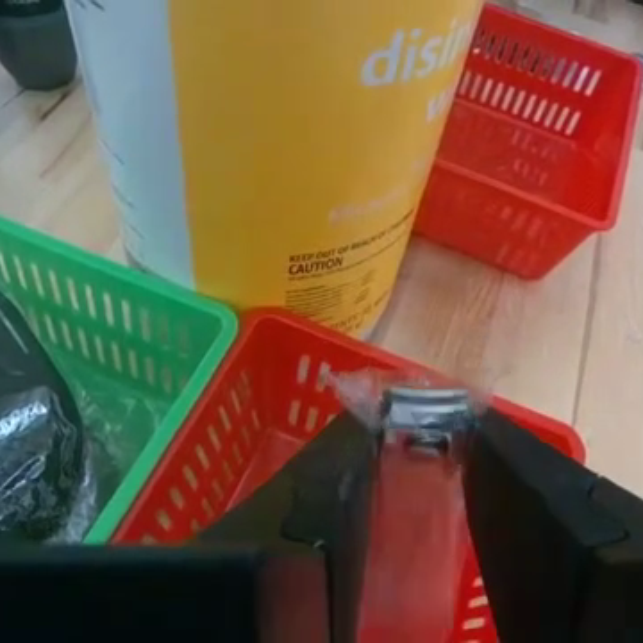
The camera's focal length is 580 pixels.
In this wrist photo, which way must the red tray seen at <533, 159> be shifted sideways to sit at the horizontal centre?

left

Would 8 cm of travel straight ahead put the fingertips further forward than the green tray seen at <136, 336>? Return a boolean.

false

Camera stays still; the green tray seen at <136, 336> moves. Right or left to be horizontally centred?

right

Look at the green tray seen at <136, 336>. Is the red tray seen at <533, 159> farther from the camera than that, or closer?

farther

